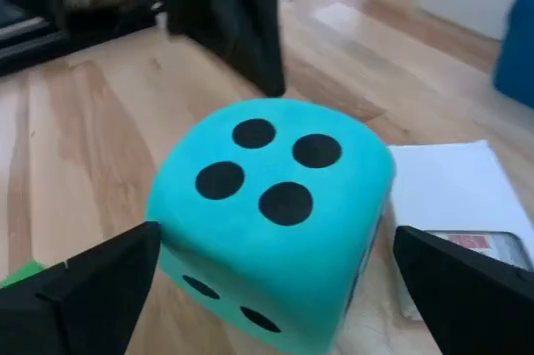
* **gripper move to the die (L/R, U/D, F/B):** 0.2 cm to the left / 1.8 cm up / 0.5 cm forward
